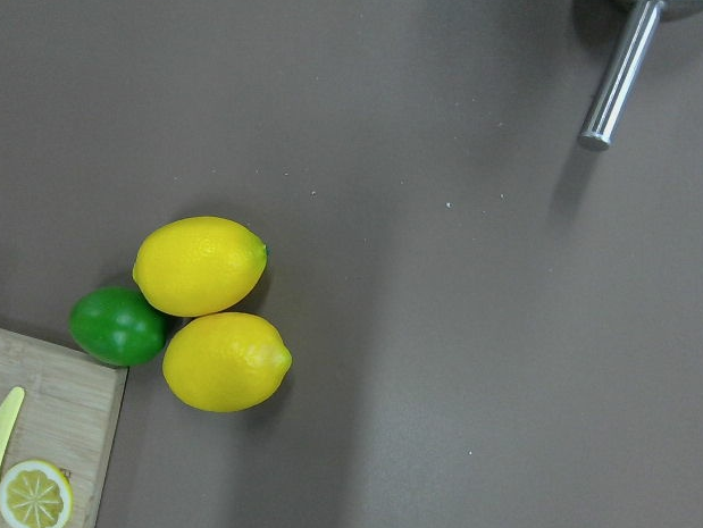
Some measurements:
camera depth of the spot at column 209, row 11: 39.4 centimeters
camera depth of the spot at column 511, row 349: 36.4 centimeters
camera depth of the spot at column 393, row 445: 37.6 centimeters
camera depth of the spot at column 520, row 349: 36.3 centimeters
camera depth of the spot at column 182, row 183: 39.8 centimeters
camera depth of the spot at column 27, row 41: 41.6 centimeters
